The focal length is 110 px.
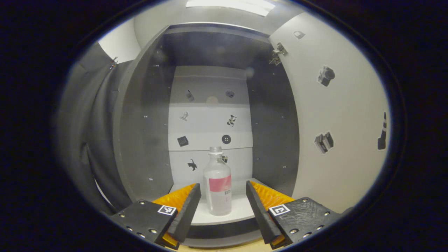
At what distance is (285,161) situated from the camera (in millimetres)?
272

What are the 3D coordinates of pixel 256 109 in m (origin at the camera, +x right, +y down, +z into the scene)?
(0.142, -0.085, 0.451)

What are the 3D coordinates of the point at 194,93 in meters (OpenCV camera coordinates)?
(-0.130, -0.173, 0.476)

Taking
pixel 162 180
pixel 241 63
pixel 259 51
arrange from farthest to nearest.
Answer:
1. pixel 241 63
2. pixel 259 51
3. pixel 162 180

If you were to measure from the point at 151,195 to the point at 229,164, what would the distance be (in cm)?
34.8

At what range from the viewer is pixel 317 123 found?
168 mm

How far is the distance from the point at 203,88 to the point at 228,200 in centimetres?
49.7

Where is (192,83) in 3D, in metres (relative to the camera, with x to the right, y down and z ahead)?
(-0.144, -0.235, 0.481)

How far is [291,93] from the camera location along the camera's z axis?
0.25m

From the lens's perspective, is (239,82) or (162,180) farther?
(239,82)

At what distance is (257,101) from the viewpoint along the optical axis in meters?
0.44

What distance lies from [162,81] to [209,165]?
337 mm

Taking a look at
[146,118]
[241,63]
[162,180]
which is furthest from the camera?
[241,63]

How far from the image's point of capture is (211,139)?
0.46 metres

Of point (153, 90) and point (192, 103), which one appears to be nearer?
point (153, 90)

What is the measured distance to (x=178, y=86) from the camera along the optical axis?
1.525 feet

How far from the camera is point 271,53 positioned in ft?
0.95

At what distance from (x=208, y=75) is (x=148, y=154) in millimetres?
479

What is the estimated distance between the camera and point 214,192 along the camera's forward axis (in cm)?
19.9

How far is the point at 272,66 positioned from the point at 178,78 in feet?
1.39

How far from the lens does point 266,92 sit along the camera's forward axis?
1.205ft

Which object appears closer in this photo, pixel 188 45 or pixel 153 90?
pixel 153 90

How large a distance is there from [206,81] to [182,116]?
23.2cm
